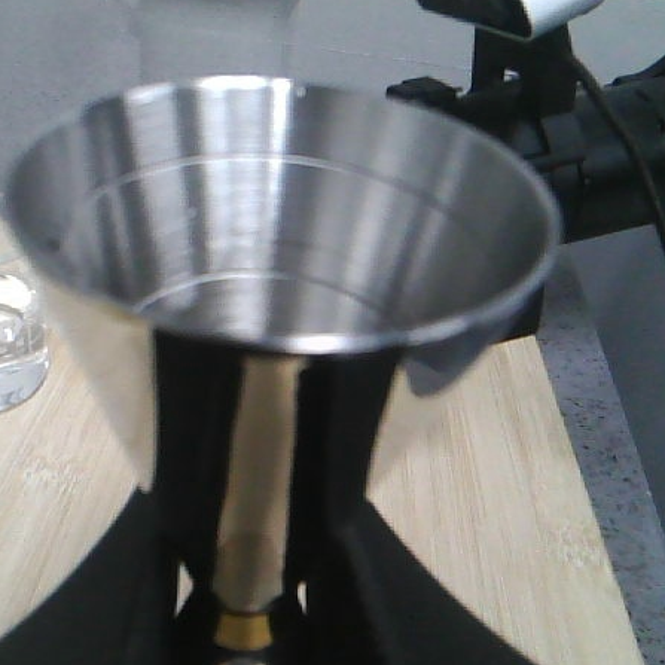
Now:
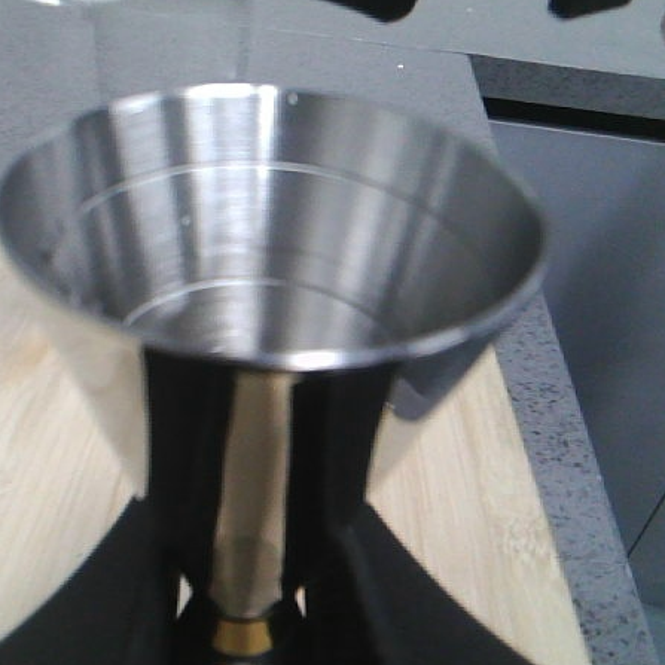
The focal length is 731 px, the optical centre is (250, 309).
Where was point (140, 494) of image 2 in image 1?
on the gripper
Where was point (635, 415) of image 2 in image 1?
out of view
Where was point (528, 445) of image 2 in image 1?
[579, 458]
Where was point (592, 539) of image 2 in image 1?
[642, 551]
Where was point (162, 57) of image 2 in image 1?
[210, 73]
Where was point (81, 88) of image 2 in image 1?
hidden
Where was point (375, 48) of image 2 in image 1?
[417, 69]
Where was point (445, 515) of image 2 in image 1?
[500, 520]
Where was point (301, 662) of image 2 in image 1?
on the gripper
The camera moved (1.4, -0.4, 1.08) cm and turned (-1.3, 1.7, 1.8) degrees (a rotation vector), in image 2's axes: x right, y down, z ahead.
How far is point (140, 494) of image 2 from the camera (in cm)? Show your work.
In image 1: it moves with the camera, so can't triangulate
Depth: about 8.4 cm
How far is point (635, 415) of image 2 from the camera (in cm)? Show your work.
In image 1: out of view, so can't triangulate
Depth: about 94.2 cm
